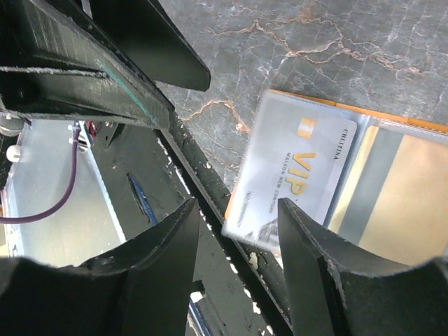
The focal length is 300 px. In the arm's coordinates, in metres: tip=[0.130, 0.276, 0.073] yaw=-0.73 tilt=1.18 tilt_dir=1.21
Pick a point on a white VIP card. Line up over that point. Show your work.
White VIP card: at (302, 136)
Where the gripper would land: (304, 206)
Gap right in the picture ≈ 0.008 m
Gap up in the picture ≈ 0.042 m
Picture right, in the arm's axes = (cos(yaw), sin(yaw)) = (cos(-0.73), sin(-0.73)) = (0.745, -0.667)
Picture up, in the arm's axes = (-sin(yaw), cos(yaw)) = (0.667, 0.745)
Move = gap right × picture right + gap up × picture up = 0.008 × (0.745, -0.667) + 0.042 × (0.667, 0.745) = (0.034, 0.026) m
Target = tip + move = (0.130, 0.276) + (0.034, 0.026) = (0.164, 0.302) m
Distance to move = √(0.034² + 0.026²) = 0.043 m
Lined up before the move (within 0.02 m)? 0.043 ≥ 0.02, so no
